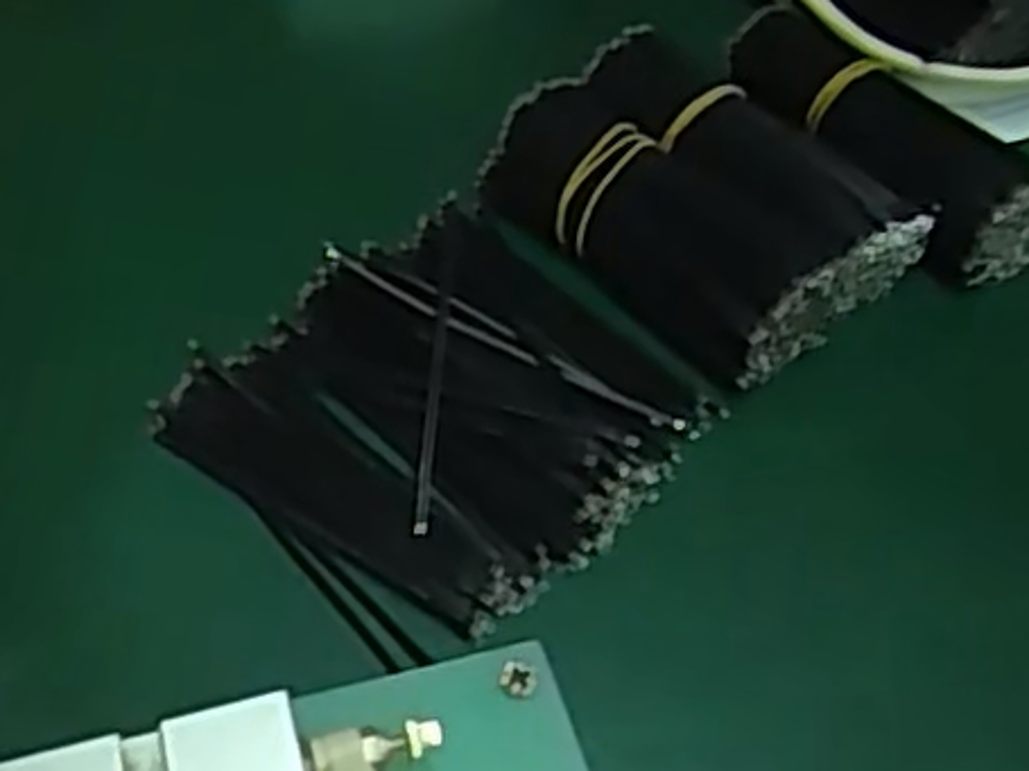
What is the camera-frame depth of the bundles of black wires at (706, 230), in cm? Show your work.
Opposite edges: (528, 92), (853, 310)
Actual size across the view ≈ 10.8 cm
Size in the image = sqrt((853 - 528)^2 + (310 - 92)^2) = 391 px
Focal length ≈ 1390 px
Depth = focal length * actual size / size in the image = 1390 * 10.8 / 391 = 38.4 cm
